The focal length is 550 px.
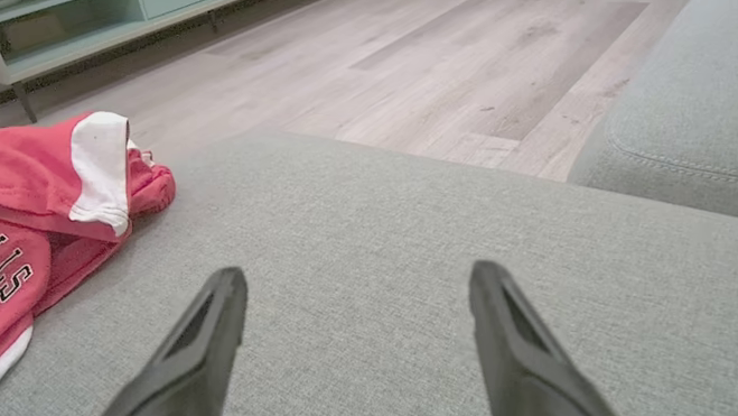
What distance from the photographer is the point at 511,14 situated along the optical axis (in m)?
2.21

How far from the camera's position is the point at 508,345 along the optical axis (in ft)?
0.28

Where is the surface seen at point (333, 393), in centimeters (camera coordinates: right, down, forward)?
(-1.7, 8.9, 26.1)

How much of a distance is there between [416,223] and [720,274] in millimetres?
180

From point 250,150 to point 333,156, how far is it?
0.09 metres

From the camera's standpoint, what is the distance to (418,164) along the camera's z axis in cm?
49.4

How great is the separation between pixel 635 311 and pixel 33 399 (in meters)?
0.33

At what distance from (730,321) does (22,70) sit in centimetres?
200.4

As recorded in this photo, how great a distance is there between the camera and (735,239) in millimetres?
340

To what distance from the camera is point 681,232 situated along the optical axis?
348 millimetres

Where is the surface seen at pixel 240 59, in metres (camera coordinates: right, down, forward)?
(-0.494, -0.564, 2.131)

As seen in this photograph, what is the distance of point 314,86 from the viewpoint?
5.831 ft

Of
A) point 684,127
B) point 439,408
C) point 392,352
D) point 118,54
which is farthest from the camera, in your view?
point 118,54

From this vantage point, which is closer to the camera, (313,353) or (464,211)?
(313,353)

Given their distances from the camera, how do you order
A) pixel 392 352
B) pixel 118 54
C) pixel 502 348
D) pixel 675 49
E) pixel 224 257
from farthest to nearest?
1. pixel 118 54
2. pixel 675 49
3. pixel 224 257
4. pixel 392 352
5. pixel 502 348

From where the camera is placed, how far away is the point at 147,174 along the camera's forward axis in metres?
0.44

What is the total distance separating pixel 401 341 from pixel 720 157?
0.37 m

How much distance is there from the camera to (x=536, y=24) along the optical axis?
6.761ft

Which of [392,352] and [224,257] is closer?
[392,352]

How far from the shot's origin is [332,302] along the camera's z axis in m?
0.32

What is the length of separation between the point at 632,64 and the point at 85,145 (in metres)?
1.59

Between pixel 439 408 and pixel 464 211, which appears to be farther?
pixel 464 211

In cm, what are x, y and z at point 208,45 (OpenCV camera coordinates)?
(-68.1, -68.7, 235.9)
